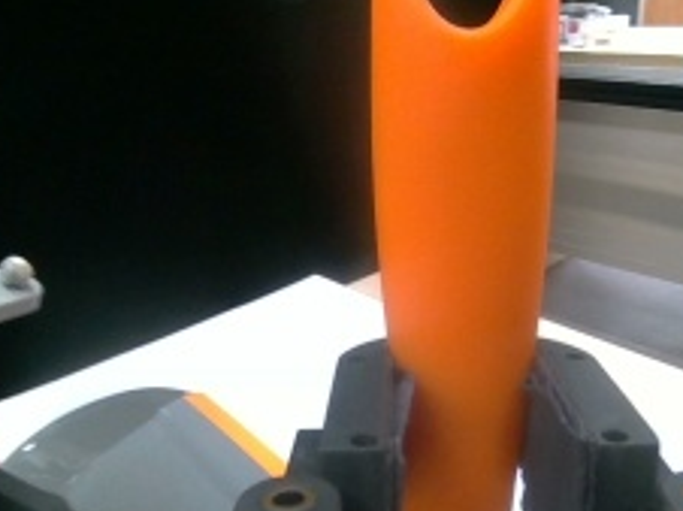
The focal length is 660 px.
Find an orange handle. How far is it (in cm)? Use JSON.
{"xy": [460, 80], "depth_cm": 7.8}
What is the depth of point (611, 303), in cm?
200.7
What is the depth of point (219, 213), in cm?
104.2
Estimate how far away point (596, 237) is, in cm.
158.8
